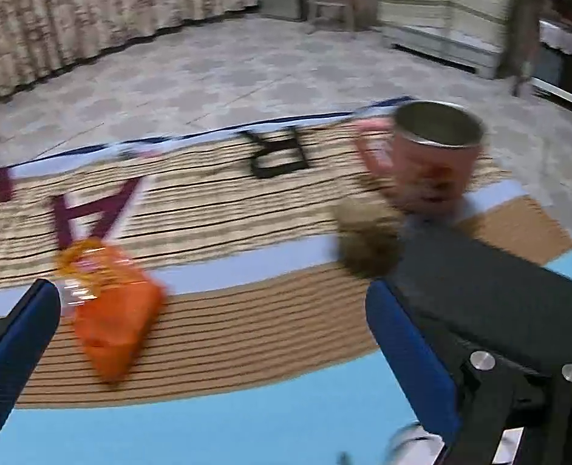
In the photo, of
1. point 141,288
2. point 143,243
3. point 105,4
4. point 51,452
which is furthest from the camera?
point 105,4

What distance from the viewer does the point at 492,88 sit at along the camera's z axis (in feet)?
5.32

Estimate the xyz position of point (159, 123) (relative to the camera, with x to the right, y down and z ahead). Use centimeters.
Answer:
(-48.1, -41.7, 134.0)

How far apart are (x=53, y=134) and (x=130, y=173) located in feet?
4.30

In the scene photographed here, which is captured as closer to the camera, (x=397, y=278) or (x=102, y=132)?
(x=397, y=278)

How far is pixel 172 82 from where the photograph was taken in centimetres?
163.3

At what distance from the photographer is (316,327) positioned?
220mm

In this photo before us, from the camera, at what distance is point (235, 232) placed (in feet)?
0.89

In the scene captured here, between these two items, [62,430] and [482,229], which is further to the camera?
[482,229]

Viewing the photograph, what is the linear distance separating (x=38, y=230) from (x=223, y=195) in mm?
162

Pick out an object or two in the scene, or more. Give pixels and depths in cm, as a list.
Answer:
- striped mat (211, 447): 16.5 cm
- pink cup (433, 162): 23.8 cm
- black case (490, 295): 21.2 cm
- brown crumpled scrap (366, 244): 23.4 cm
- orange wrapper (117, 314): 19.5 cm

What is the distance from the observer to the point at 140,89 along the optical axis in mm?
1577

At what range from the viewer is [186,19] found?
7.501 feet

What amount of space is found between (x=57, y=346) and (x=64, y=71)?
91.22 inches

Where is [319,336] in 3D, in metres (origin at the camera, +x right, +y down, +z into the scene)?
(0.021, 0.061, 0.215)

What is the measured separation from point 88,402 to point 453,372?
186 mm

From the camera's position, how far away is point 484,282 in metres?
0.22

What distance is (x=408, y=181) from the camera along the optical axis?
259 millimetres
